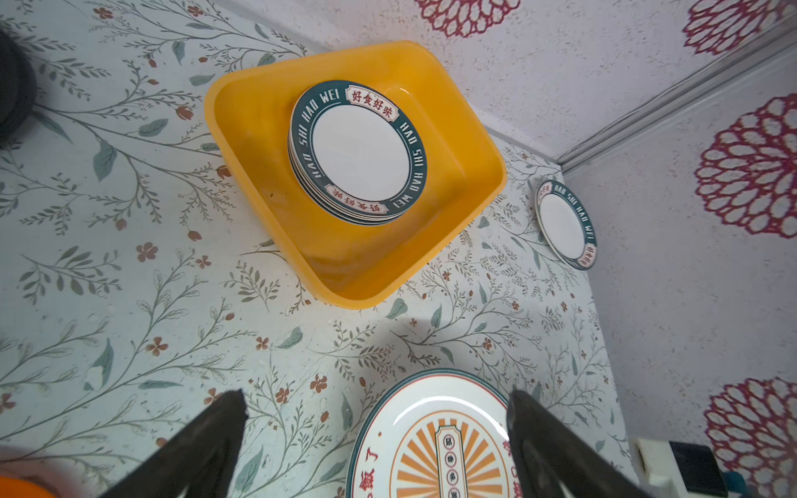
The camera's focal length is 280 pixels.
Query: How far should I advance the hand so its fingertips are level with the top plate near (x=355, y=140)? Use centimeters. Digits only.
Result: 31.3
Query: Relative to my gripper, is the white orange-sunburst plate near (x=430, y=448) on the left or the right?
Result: right
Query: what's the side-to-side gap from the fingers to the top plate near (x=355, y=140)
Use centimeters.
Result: 2.1 left
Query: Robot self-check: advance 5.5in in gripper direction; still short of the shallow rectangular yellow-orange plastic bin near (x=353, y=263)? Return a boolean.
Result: true
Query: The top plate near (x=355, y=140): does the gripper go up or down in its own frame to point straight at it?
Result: up
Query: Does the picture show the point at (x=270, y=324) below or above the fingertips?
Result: above
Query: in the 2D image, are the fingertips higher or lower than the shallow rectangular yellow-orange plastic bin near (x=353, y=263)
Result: lower
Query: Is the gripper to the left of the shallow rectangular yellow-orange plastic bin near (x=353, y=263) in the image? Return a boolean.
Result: false
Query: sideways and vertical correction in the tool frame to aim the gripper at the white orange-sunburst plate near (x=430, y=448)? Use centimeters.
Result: 5.3 right; 18.2 down
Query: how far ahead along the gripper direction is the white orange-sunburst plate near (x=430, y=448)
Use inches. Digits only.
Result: 3.5
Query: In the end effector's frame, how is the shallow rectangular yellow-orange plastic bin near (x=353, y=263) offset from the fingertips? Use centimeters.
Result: 2.3 left; 8.0 down; 23.1 forward
